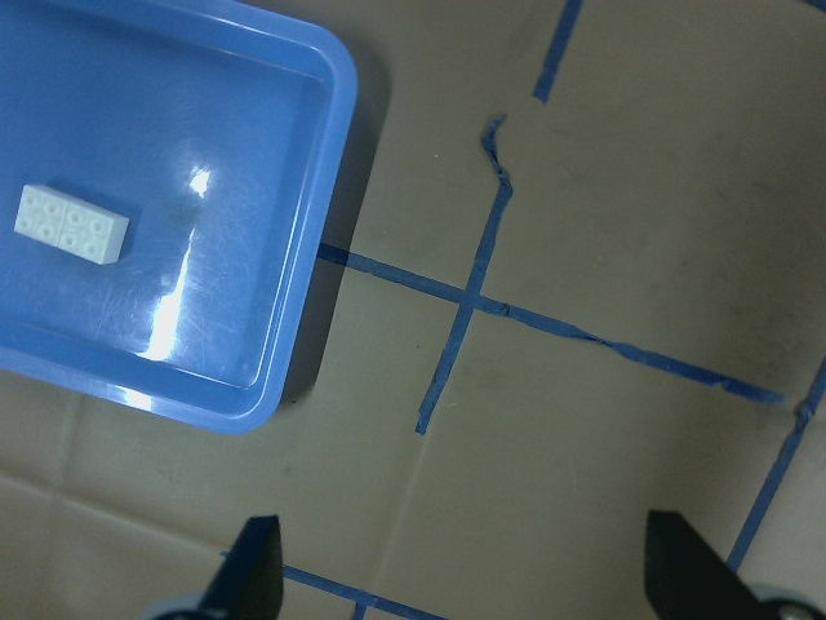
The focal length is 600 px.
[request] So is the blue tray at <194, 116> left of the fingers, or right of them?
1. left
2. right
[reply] 1.
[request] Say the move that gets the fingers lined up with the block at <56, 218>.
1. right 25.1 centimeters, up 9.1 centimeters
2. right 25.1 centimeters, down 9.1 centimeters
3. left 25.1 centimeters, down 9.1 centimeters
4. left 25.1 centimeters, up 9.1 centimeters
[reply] 4.
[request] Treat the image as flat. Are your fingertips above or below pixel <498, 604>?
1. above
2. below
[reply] 1.
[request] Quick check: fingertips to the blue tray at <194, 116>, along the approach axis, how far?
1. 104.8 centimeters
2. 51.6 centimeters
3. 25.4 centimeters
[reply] 3.
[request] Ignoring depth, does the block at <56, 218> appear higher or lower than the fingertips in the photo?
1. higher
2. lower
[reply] 1.
